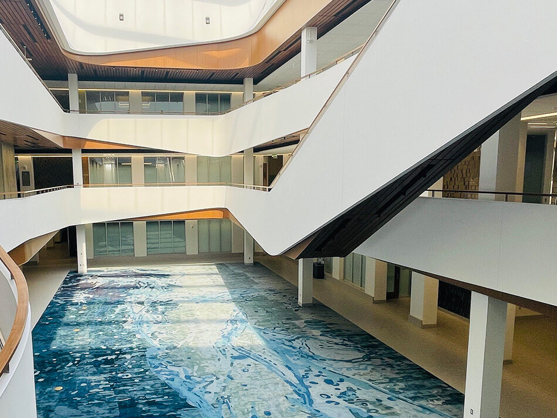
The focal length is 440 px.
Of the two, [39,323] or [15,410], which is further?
[39,323]

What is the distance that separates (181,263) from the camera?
19.7 metres

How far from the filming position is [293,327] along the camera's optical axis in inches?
496

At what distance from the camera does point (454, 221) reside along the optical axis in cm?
796

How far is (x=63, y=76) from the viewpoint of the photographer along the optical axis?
17891 millimetres

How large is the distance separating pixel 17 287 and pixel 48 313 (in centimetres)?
1030

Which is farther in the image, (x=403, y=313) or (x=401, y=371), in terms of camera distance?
(x=403, y=313)

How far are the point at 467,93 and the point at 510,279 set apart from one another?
3.18m

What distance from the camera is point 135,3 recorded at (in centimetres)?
1624

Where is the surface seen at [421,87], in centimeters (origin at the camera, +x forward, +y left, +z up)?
(587, -173, 156)

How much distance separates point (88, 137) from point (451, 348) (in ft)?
46.4

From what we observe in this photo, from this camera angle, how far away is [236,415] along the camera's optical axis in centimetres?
801

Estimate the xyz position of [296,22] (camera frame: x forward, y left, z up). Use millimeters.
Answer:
(13130, -382, 5620)

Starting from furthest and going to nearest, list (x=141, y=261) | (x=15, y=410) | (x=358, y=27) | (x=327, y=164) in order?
(x=141, y=261)
(x=358, y=27)
(x=327, y=164)
(x=15, y=410)

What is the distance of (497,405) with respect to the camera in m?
8.15

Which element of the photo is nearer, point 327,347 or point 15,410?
point 15,410

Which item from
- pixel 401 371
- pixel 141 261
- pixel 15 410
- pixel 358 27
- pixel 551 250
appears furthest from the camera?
pixel 141 261

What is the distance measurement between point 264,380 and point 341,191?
14.9ft

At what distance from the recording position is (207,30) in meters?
17.7

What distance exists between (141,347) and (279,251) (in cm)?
429

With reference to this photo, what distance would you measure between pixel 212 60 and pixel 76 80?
5.75 m

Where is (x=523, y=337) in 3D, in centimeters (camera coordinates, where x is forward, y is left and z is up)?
(1306, -633, -341)

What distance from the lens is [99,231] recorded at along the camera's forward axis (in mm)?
20153
